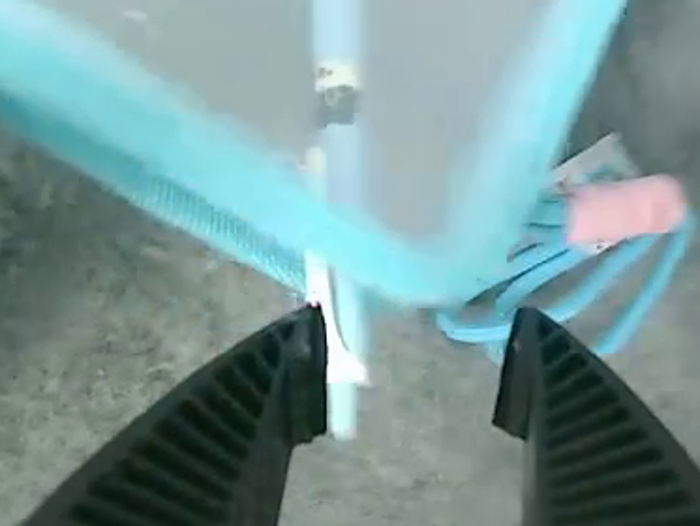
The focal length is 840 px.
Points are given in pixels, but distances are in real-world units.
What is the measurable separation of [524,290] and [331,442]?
0.262ft

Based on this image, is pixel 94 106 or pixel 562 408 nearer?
pixel 562 408

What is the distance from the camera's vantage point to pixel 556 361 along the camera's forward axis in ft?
0.388

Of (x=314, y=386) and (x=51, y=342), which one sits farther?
(x=51, y=342)

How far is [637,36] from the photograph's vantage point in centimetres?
24.8

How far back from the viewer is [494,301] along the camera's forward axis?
0.268 meters

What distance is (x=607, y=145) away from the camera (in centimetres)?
25.6

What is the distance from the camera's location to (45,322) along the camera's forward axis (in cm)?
27.4

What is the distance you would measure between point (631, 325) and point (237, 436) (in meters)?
0.193

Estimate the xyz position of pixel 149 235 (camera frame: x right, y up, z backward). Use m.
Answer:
(-0.062, 0.009, -0.266)

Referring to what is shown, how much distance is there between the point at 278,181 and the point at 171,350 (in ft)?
0.343

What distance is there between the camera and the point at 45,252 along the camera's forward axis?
269 mm

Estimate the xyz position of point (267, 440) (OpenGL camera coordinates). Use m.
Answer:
(-0.011, -0.023, -0.112)

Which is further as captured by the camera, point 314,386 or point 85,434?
point 85,434

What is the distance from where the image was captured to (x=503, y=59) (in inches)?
9.64

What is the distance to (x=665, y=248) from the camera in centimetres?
26.3

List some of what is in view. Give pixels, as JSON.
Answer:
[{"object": "light blue pen", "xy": [333, 89]}]

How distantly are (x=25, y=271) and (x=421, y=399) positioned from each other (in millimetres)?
130
